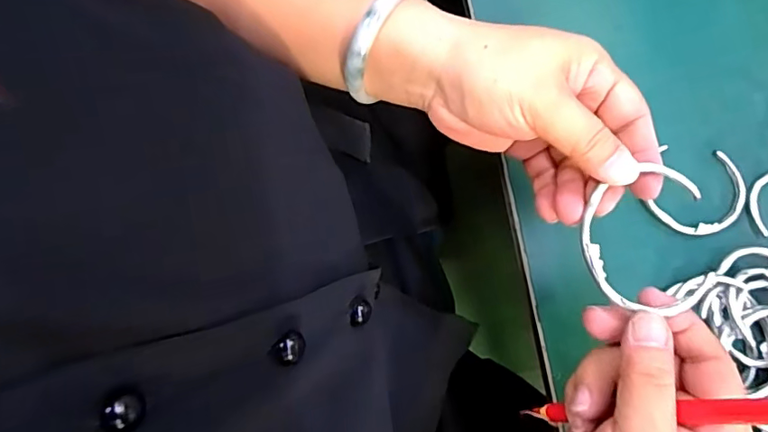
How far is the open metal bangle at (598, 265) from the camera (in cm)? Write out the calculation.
Edges: (651, 164), (652, 314)
Real size ≈ 6.8 cm
Size in pixels = √((652 − 651)² + (314 − 164)²) = 150 px
Focal length ≈ 510 px
Distance = focal length × real size / size in pixels = 510 × 6.8 / 150 = 23.1 cm
